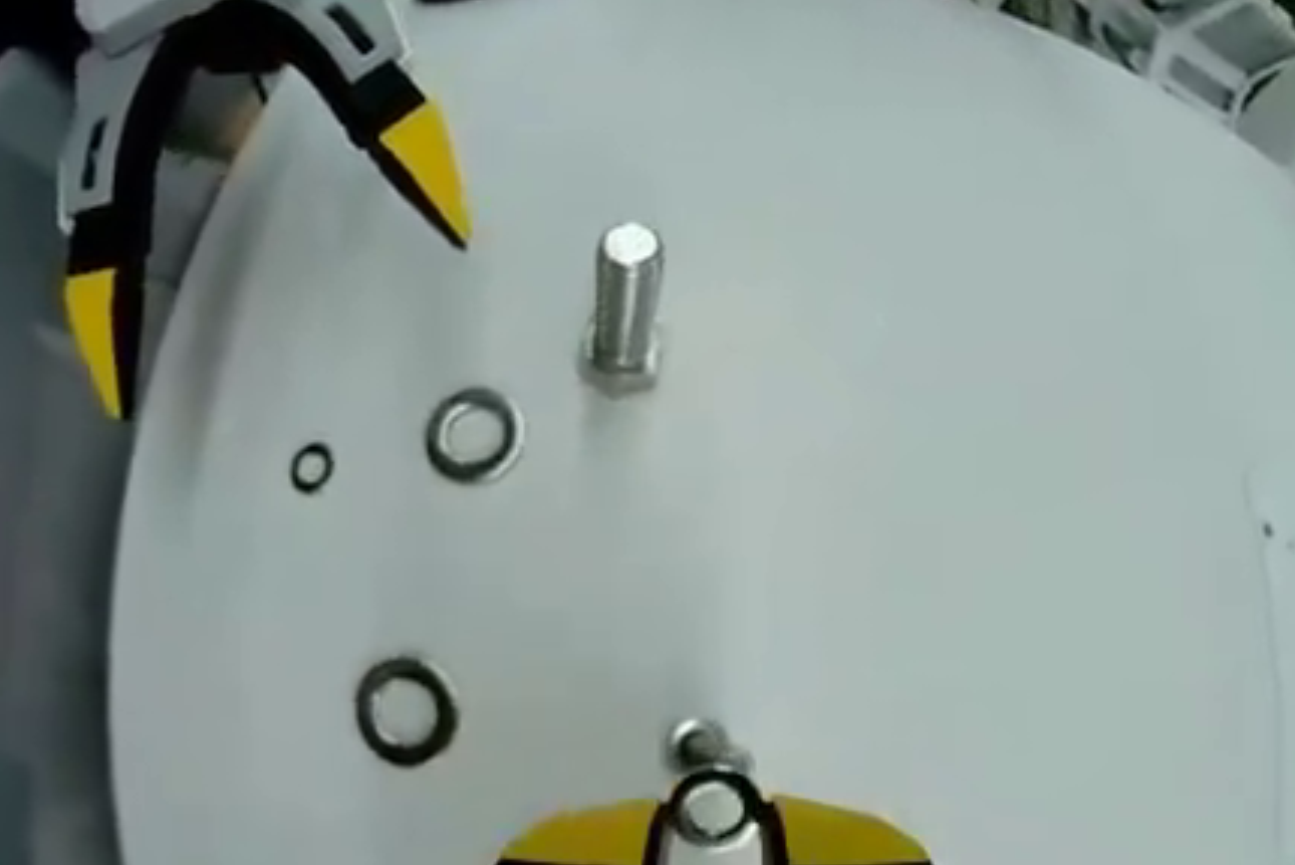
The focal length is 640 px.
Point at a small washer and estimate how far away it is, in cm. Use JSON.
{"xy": [474, 402], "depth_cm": 21.7}
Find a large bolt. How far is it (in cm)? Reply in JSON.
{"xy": [621, 336], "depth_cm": 19.9}
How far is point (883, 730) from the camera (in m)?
0.21
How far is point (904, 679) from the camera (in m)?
0.21
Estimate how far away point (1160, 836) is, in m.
0.21
